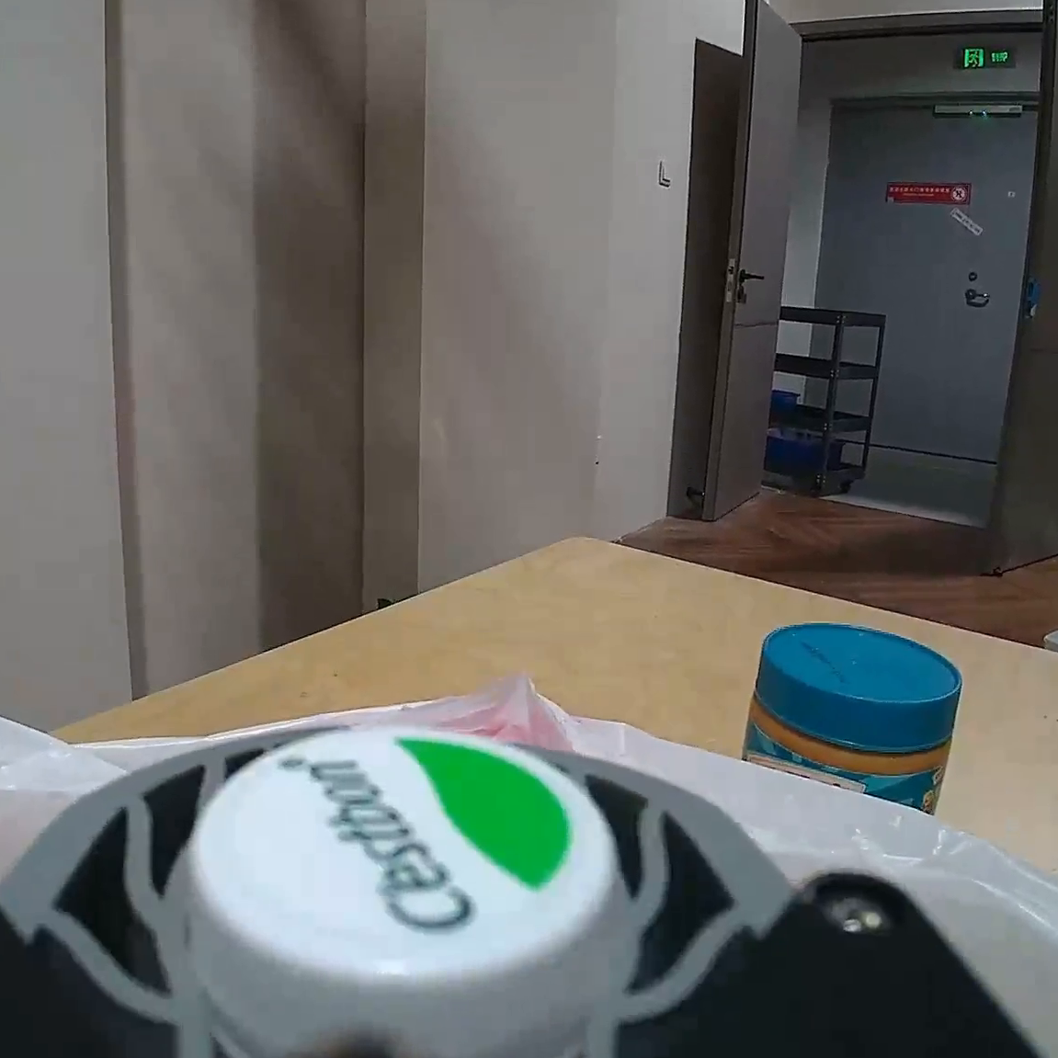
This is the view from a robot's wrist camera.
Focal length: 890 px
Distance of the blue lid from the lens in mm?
approx. 311 mm

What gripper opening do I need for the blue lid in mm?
approx. 71 mm

